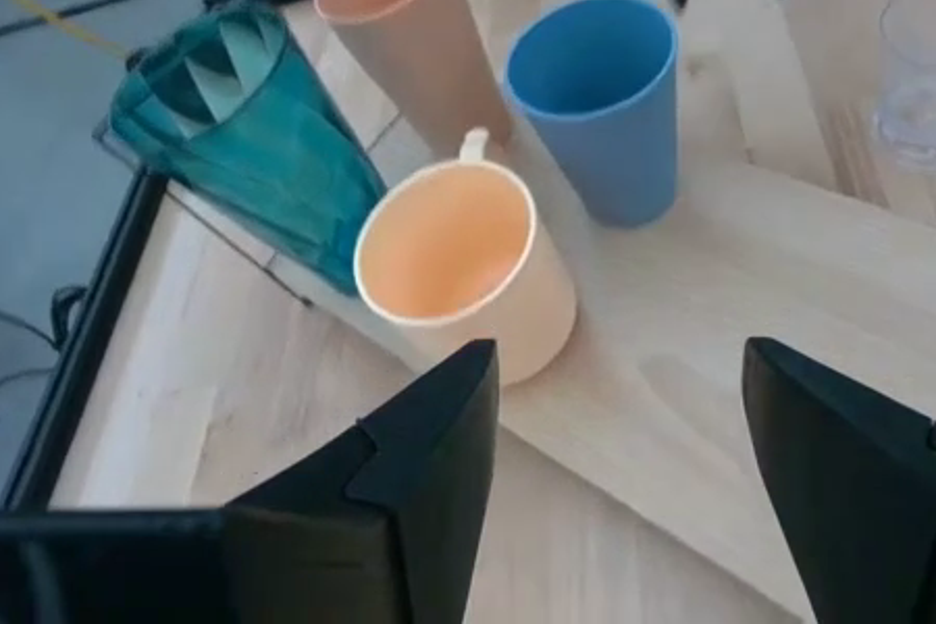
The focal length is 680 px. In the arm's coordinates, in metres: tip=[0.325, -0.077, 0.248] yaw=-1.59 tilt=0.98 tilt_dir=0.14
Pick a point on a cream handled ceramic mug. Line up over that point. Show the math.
Cream handled ceramic mug: at (462, 279)
Spot straight below the gripper: (713, 600)
Offset right in the image ≈ -0.107 m
Offset up in the image ≈ 0.143 m
Image right, in the arm's axes = (cos(yaw), sin(yaw)) = (cos(-1.59), sin(-1.59)) = (-0.019, -1.000)
Image up, in the arm's axes = (-sin(yaw), cos(yaw)) = (1.000, -0.019)
Move = offset right * image right + offset up * image up = -0.107 * (-0.019, -1.000) + 0.143 * (1.000, -0.019) = (0.145, 0.104) m
Target = tip + move = (0.325, -0.077) + (0.145, 0.104) = (0.470, 0.027) m
Length of the move = sqrt(0.145^2 + 0.104^2) = 0.178 m
Lined up before moving (within 0.02 m)? 0.178 >= 0.02, so no
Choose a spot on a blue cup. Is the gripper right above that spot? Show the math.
Blue cup: at (591, 63)
Spot straight below the gripper: (713, 600)
Offset right in the image ≈ -0.026 m
Offset up in the image ≈ 0.233 m
Image right, in the arm's axes = (cos(yaw), sin(yaw)) = (cos(-1.59), sin(-1.59)) = (-0.019, -1.000)
Image up, in the arm's axes = (-sin(yaw), cos(yaw)) = (1.000, -0.019)
Move = offset right * image right + offset up * image up = -0.026 * (-0.019, -1.000) + 0.233 * (1.000, -0.019) = (0.233, 0.022) m
Target = tip + move = (0.325, -0.077) + (0.233, 0.022) = (0.558, -0.055) m
Length of the move = sqrt(0.233^2 + 0.022^2) = 0.234 m
Lined up (within 0.02 m)? 0.234 >= 0.02, so no
